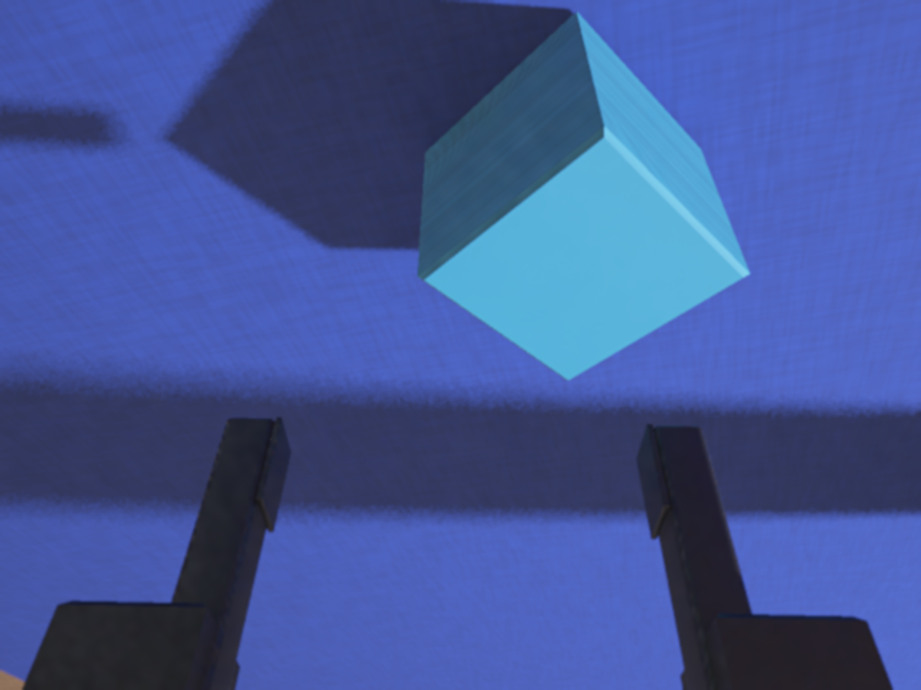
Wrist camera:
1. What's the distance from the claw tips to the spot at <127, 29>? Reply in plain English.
The straight-line distance between the gripper tips and the spot at <127, 29> is 11.2 cm.
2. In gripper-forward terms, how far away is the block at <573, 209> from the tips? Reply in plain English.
The along-axis distance from the fingertips to the block at <573, 209> works out to 3.7 cm.
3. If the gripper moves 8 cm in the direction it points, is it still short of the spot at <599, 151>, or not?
nope
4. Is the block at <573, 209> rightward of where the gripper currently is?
yep
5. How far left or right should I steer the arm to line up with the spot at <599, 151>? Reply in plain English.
Compared with the fingertips, the spot at <599, 151> sits off to the side by 2.2 cm right.
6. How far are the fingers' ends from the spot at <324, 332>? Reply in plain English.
Distance from the claw tips to the spot at <324, 332> is estimated at 11.3 cm.
